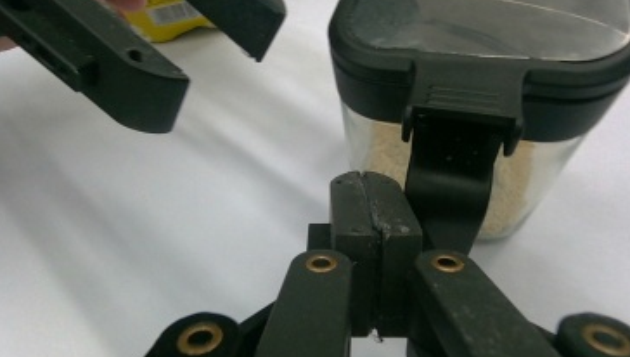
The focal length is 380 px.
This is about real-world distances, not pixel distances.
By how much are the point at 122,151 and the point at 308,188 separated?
11.2 cm

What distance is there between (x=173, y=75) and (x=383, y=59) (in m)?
0.05

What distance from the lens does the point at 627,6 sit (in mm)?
92

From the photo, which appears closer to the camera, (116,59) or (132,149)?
(116,59)

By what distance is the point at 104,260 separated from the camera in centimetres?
17.6

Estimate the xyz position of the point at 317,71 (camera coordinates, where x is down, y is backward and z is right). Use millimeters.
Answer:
(-62, -221, 2)

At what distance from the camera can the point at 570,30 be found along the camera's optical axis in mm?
92

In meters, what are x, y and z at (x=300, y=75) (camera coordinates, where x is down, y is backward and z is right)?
(-0.060, -0.222, -0.008)

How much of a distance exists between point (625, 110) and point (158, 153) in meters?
0.23

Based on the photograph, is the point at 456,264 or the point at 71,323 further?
the point at 71,323

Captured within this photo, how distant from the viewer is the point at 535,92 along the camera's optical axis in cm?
9.0

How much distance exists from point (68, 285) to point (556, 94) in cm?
20.1

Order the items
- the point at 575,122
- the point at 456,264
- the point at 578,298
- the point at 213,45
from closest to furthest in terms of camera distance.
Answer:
the point at 456,264, the point at 575,122, the point at 578,298, the point at 213,45

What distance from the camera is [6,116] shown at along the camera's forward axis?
9.75 inches

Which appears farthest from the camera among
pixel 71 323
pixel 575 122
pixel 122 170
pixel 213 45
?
pixel 213 45

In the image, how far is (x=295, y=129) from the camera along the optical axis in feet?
0.66

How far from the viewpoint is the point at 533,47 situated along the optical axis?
91mm

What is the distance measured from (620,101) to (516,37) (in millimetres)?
122

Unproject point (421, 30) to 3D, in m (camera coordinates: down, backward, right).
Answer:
(-0.040, -0.101, 0.029)

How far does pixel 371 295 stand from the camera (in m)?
0.08

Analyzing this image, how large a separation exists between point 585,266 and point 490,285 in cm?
10.1

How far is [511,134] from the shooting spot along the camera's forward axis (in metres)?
0.08

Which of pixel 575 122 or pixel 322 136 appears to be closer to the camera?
pixel 575 122
